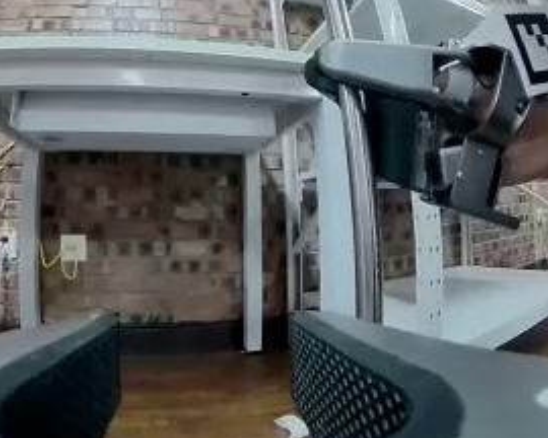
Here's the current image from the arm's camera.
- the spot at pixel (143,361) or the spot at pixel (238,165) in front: the spot at pixel (143,361)
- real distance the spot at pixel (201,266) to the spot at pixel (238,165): 0.380 m
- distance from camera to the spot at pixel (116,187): 0.925 m
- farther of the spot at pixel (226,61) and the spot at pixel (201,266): the spot at pixel (201,266)
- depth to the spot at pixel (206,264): 1.036 m
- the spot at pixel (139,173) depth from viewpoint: 0.952 m
